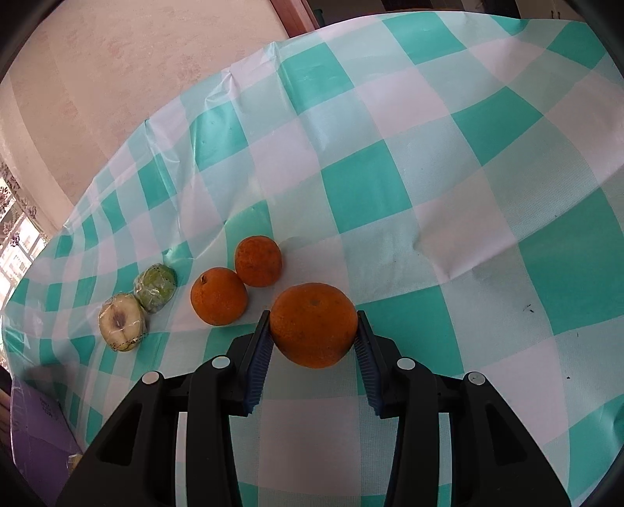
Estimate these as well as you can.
- How far is the orange at (314,326) from me, looking through this camera?
- 9.8 cm
- Out of pixel (326,138) and the green fruit at (155,288), which is closer in?
- pixel (326,138)
- how far the green fruit at (155,288) from the orange at (314,326)
- 20.8 cm
- For this image, is the camera closer to pixel (387,416) or not, when compared with pixel (341,339)? Answer yes or no.
- yes
- Please tell me the depth of pixel (256,297) as seen from the camera.
- 18.1 cm
- distance camera pixel (367,380)
- 8.3 cm
